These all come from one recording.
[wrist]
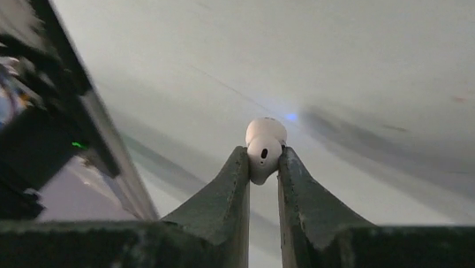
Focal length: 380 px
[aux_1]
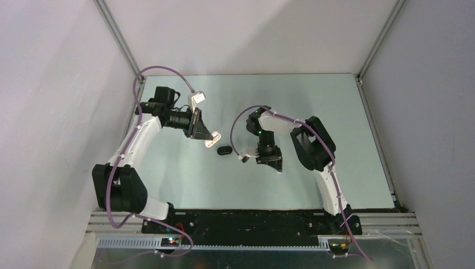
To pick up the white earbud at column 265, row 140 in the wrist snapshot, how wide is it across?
Approximately 1.2cm.
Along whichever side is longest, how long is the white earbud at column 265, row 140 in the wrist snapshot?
Approximately 2.4cm.
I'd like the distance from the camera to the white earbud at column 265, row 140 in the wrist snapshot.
Approximately 13.8cm.
